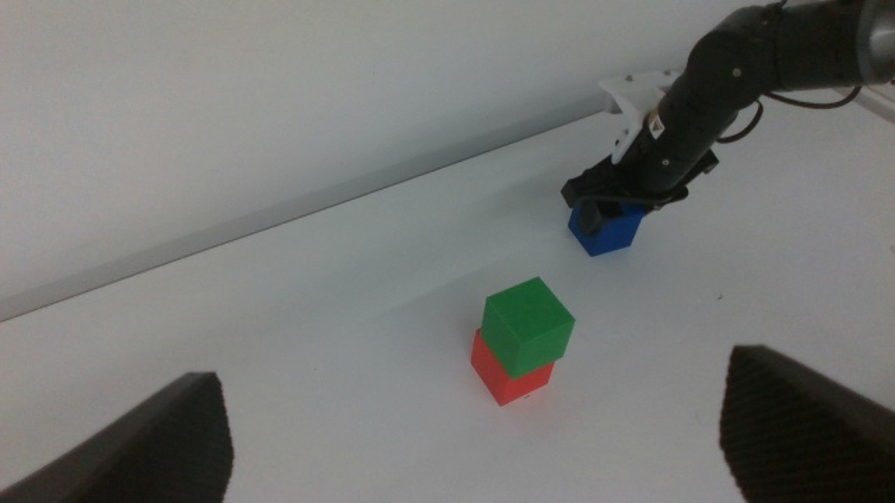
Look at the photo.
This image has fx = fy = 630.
Q1. Determine the axial distance between the fingertips and the green cube. Report lengths in meters. A rough figure will do.
A1. 0.32 m

Q2. Left/right offset of the green cube with respect to the end effector, in meters? A rough figure will do.
A2. right by 0.05 m

